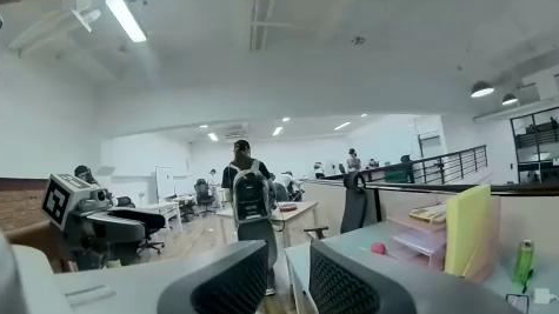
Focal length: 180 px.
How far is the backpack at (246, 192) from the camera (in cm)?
153.5
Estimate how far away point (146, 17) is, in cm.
164.8
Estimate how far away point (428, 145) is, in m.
4.824
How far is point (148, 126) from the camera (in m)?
2.481
